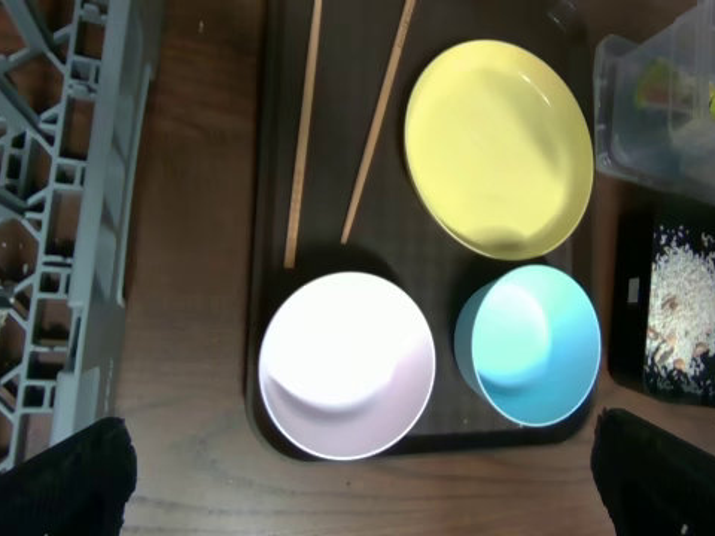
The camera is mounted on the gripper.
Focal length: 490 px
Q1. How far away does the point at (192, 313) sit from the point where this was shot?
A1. 32.7 cm

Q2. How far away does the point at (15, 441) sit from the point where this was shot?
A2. 27.5 cm

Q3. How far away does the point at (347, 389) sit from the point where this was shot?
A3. 35.1 cm

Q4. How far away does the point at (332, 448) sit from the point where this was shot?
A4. 30.8 cm

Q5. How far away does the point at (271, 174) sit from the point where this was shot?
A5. 34.8 cm

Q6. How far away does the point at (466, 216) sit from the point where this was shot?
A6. 40.0 cm

